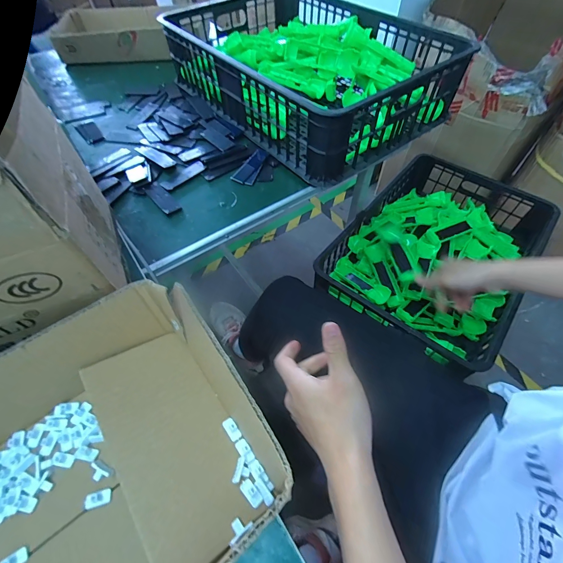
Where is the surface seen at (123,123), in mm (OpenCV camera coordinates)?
(-368, -369, 693)

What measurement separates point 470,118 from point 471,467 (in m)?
1.167

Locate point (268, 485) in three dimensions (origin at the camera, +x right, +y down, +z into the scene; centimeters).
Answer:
(-1.1, 17.0, 25.3)

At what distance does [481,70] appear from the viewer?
954mm

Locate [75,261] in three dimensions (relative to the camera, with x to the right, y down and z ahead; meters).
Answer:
(-0.176, -0.017, 0.256)

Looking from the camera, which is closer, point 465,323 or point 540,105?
point 465,323

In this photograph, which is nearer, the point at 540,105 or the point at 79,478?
the point at 79,478

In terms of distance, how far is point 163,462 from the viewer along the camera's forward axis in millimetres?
259

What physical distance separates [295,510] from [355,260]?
2.323 ft

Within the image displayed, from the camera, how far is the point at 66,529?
25.3cm

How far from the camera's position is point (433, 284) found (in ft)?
1.792

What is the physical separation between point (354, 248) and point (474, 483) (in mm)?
574

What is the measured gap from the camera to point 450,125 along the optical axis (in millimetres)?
1101

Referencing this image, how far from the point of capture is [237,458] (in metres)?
0.267

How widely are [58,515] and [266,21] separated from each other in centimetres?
111.0

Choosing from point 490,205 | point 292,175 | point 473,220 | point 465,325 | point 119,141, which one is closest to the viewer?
point 292,175

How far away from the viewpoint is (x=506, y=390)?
0.418m

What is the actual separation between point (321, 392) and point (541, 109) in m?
1.240

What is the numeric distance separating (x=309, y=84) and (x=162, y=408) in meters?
0.730

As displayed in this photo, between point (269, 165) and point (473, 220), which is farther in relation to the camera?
point (473, 220)

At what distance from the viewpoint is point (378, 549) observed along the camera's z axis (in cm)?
21.1

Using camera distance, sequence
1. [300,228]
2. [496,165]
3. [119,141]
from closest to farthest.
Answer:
[119,141]
[496,165]
[300,228]

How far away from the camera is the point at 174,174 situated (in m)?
0.576
